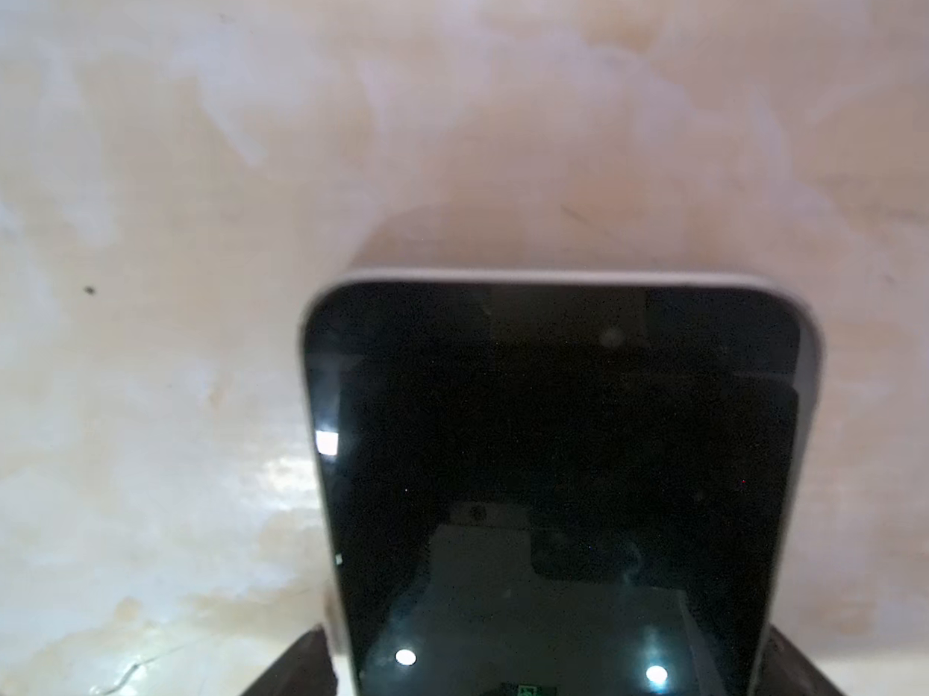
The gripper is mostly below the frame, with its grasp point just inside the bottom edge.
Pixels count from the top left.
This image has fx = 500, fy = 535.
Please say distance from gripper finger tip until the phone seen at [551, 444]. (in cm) Approximately 4.6 cm
